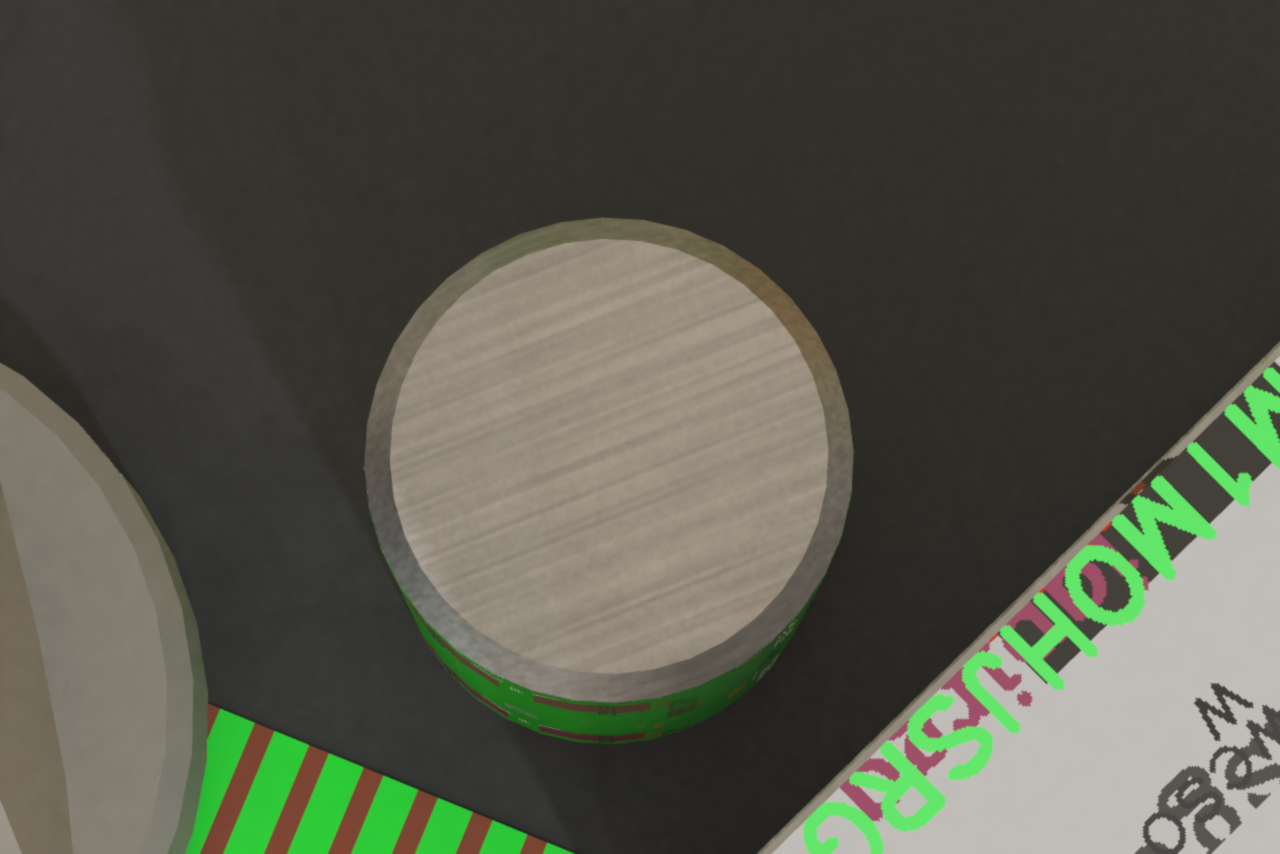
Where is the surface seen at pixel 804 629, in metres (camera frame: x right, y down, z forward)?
(0.029, 0.036, 0.745)

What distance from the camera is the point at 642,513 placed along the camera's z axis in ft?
2.089

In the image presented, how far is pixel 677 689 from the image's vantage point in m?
0.637

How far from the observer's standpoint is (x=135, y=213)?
75.4 cm

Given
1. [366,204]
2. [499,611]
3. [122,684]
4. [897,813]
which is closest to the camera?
[897,813]

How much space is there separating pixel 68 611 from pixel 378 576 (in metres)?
0.062

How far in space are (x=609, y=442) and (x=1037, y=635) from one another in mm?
192

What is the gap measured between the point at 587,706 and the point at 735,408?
5.1cm

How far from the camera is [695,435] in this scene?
2.094 feet

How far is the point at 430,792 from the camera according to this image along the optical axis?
29.15 inches

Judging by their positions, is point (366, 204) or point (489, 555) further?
point (366, 204)

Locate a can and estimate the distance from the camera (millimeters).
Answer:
[608,476], 637 millimeters

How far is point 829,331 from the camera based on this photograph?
75.2 cm

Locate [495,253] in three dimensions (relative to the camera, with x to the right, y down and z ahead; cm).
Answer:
(-2.2, -2.6, 64.5)

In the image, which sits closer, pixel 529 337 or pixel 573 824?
pixel 529 337

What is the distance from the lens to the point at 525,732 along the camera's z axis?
29.21 inches

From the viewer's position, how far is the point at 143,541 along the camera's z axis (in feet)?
2.335

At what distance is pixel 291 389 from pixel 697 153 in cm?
8.4
